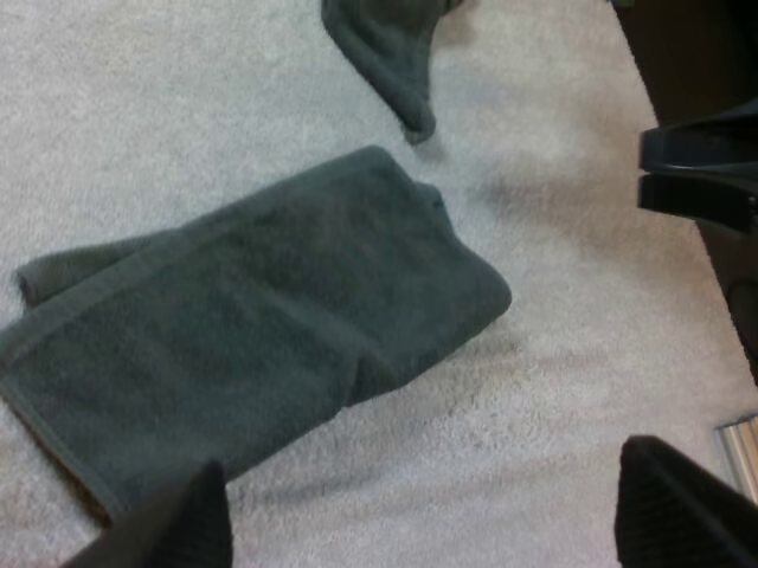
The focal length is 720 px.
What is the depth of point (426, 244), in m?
0.488
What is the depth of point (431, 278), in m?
0.477
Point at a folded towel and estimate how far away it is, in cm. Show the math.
Position in the image: (249, 342)
Edge pixels: (211, 214), (289, 442)
Size in pixels = sqrt((289 - 211)**2 + (442 - 214)**2) = 241 px
True size ~ 13.6 cm
Depth = focal length * true size / size in pixels = 720 * 13.6 / 241 = 40.6 cm
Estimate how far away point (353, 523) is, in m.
0.386
